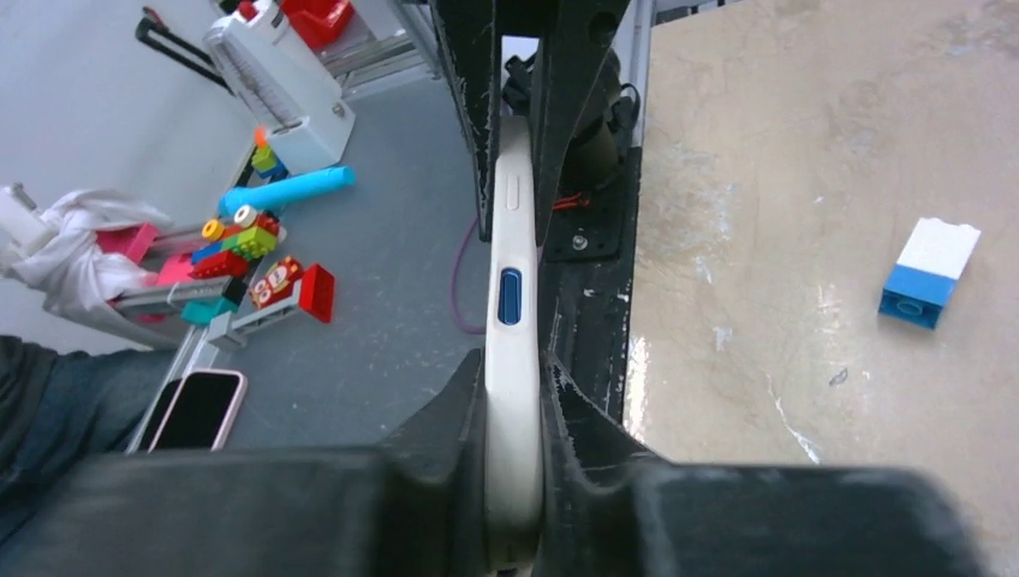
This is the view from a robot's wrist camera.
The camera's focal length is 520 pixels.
Need the farther of the phone located at (196, 423) and the small blue-and-white block from the camera. Answer: The phone
Could you tell me how long the small blue-and-white block is in the real world? Answer: 6.4cm
